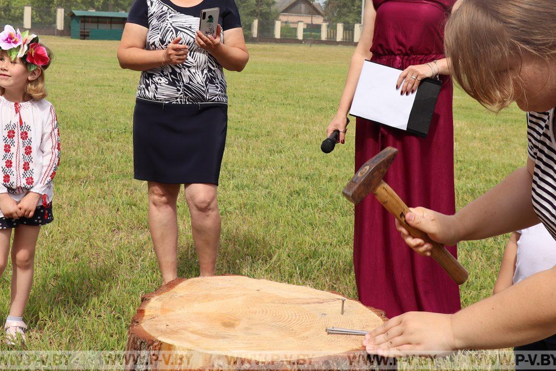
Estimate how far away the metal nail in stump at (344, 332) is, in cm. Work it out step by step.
Edge pixels: (325, 330), (368, 332)
True size ≈ 14.1 cm
Size in pixels = √((368 − 325)² + (332 − 330)²) = 43 px
Focal length ≈ 700 px
Distance from the camera = focal length × true size ÷ size in pixels = 700 × 14.1 ÷ 43 = 229.5 cm
